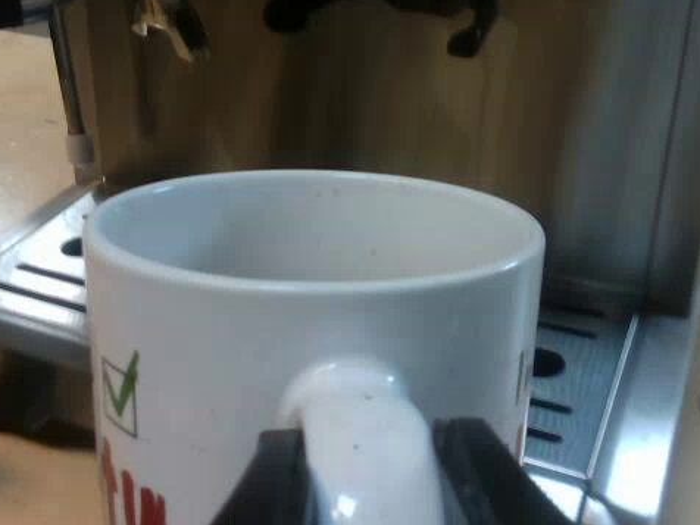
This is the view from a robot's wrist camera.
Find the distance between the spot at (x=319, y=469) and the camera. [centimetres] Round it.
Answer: 10 centimetres
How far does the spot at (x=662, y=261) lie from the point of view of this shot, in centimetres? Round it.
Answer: 37 centimetres
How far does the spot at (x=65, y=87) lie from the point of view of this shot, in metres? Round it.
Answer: 0.44 metres
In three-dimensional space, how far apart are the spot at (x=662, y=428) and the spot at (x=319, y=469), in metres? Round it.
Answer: 0.26 metres
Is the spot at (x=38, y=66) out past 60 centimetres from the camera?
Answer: Yes
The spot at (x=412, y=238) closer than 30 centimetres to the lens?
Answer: Yes
